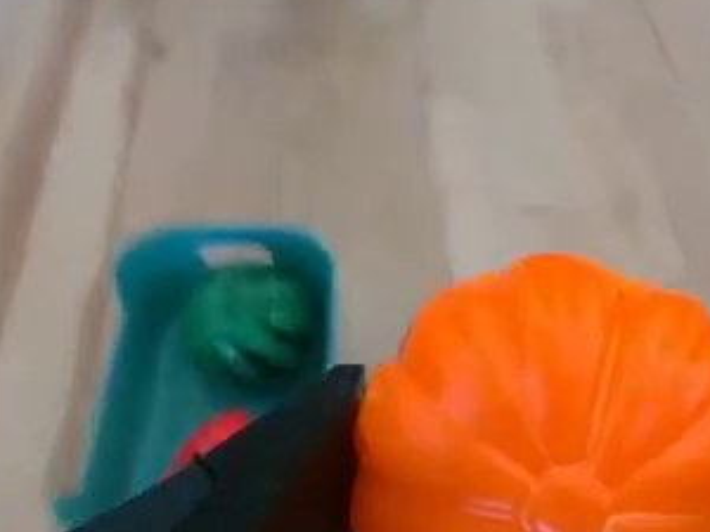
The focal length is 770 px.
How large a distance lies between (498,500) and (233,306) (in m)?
0.293

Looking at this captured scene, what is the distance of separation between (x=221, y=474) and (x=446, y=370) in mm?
26

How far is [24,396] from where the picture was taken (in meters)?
0.401

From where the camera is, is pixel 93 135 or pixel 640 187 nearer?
pixel 640 187

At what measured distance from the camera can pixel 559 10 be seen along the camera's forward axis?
0.578 m

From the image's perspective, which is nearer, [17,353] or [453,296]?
[453,296]

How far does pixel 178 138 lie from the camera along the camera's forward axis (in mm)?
505

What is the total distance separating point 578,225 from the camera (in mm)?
450

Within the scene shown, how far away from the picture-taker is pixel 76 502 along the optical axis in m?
0.347

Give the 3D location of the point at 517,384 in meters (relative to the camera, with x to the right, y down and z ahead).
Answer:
(0.018, 0.013, 0.082)

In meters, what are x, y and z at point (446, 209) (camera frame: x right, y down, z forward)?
(0.056, -0.034, 0.462)

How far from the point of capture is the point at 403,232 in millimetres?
453

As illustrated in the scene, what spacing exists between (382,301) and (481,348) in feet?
1.116

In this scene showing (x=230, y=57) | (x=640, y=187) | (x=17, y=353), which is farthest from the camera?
(x=230, y=57)

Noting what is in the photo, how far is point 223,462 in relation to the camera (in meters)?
0.076

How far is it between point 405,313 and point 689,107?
0.264 meters

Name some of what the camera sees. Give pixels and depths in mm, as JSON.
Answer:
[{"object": "orange ball", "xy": [562, 462], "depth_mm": 79}]

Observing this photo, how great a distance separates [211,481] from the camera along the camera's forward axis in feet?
0.235
